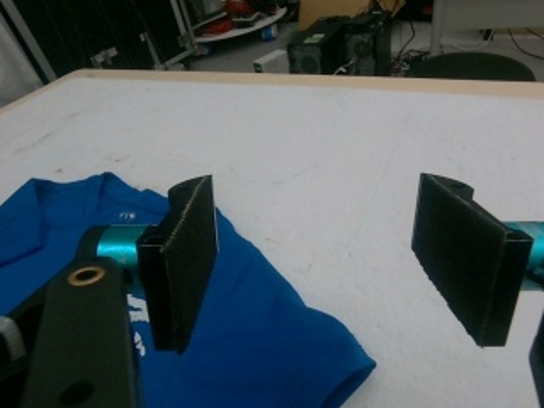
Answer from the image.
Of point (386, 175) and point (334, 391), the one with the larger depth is point (386, 175).
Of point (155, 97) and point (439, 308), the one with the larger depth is point (155, 97).
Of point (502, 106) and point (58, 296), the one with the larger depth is point (502, 106).
